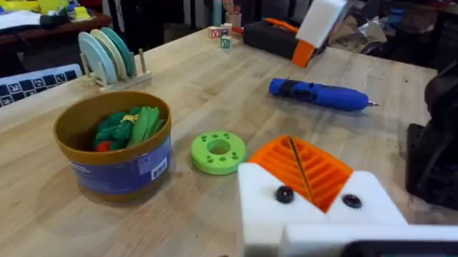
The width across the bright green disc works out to 8.4 centimeters.
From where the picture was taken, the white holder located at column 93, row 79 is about 59.6 centimeters away.
